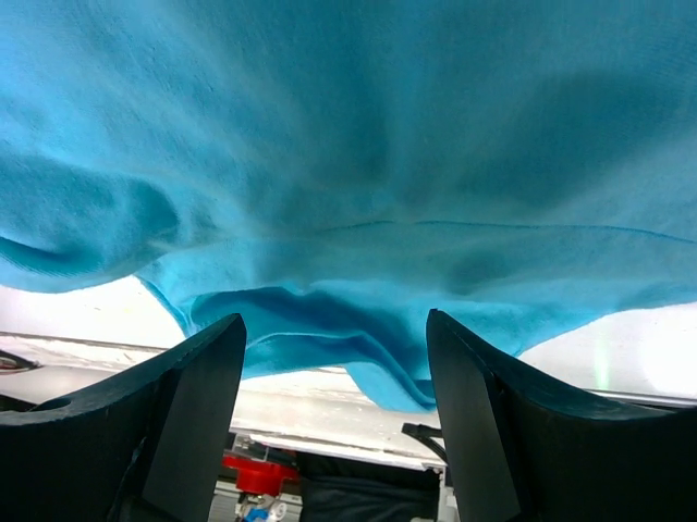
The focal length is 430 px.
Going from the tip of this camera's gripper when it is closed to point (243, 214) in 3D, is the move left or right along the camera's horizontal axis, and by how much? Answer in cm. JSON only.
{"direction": "left", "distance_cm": 2.4}

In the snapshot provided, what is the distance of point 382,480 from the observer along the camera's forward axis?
3.171ft

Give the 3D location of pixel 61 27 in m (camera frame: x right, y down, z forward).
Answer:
(-0.055, -0.045, 0.080)

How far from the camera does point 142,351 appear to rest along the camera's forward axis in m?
0.332

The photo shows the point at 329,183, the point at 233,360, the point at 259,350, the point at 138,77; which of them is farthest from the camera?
the point at 259,350

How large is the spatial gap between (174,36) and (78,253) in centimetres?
8.3

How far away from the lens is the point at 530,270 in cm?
12.2

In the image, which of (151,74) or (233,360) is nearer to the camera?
(151,74)

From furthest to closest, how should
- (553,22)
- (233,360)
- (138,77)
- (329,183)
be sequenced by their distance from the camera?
(233,360), (329,183), (138,77), (553,22)

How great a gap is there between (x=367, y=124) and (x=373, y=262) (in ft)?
0.168

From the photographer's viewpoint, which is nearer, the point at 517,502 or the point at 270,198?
the point at 517,502

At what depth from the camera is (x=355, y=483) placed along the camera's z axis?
0.970 meters

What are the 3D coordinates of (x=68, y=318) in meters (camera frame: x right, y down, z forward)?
(-0.191, 0.037, 0.288)

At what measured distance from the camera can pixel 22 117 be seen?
98 mm

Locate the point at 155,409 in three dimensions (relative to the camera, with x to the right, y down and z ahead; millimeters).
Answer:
(-37, 28, 82)

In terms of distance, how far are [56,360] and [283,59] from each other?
485mm

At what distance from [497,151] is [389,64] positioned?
0.030m

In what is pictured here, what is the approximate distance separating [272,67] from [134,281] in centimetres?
15.8

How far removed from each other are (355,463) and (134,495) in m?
1.003

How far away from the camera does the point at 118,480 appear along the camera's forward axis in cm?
6.9

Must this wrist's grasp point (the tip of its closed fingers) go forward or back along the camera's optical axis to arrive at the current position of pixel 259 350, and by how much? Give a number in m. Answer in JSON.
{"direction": "forward", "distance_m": 0.036}

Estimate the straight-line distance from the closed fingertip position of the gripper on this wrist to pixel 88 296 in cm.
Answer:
16.7

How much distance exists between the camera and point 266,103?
0.088 m

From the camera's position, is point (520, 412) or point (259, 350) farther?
point (259, 350)

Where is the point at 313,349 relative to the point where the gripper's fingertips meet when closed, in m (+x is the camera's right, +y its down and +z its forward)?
(-0.011, 0.017, 0.033)

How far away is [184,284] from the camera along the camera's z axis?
160 millimetres

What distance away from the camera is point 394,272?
136 mm
